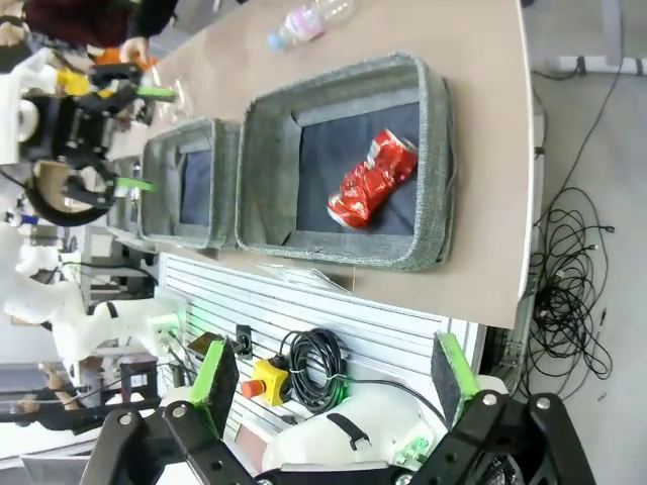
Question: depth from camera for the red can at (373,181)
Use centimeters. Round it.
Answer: approximately 42 cm

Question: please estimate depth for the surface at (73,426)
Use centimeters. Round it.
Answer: approximately 199 cm

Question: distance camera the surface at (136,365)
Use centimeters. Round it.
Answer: approximately 211 cm

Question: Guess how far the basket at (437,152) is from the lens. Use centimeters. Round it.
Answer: approximately 35 cm

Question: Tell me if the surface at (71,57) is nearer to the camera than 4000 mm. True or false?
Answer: true

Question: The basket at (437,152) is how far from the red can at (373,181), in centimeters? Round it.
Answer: approximately 9 cm

